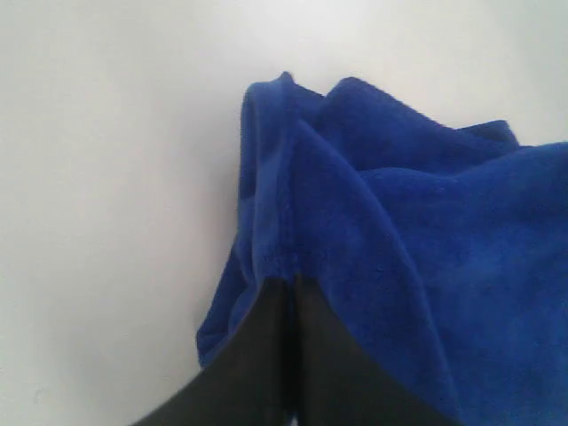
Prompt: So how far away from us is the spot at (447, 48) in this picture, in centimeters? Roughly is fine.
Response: 31

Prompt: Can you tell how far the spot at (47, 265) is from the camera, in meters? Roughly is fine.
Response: 0.17

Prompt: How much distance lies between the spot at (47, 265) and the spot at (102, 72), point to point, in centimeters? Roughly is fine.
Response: 9

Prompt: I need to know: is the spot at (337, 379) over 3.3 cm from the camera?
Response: Yes.

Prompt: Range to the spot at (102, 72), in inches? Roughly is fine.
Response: 8

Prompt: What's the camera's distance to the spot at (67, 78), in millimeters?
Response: 204

